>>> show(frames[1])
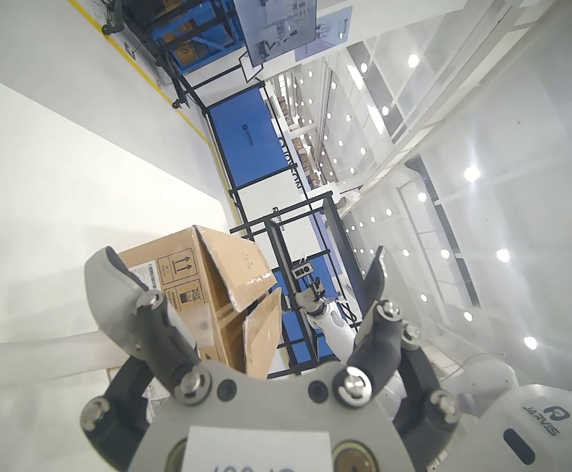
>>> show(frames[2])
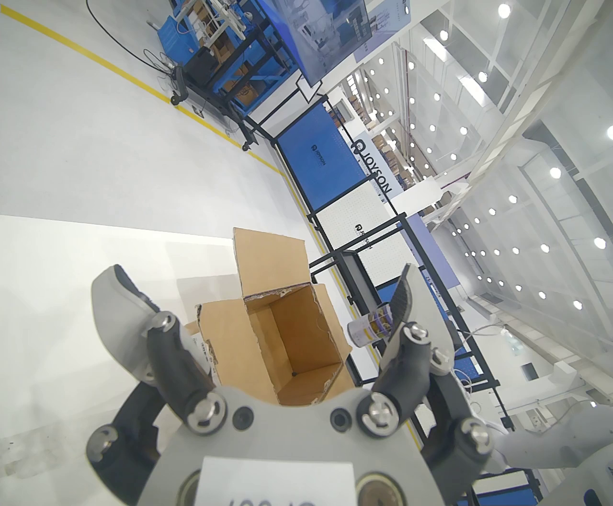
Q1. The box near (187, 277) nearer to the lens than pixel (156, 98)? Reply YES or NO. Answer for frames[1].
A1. YES

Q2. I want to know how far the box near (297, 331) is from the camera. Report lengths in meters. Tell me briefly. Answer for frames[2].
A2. Depth: 0.65 m.

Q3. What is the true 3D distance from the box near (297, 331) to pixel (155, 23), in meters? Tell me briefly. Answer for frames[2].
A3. 3.67 m or so.

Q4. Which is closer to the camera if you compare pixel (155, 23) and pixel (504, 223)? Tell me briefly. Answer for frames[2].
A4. Pixel (155, 23) is in front.

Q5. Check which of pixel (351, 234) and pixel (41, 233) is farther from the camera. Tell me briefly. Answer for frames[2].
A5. Farther: pixel (351, 234)

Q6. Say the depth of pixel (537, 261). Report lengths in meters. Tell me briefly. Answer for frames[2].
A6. About 4.28 m from the camera.

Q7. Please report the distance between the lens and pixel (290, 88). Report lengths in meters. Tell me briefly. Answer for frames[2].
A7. Its depth is about 3.14 m.

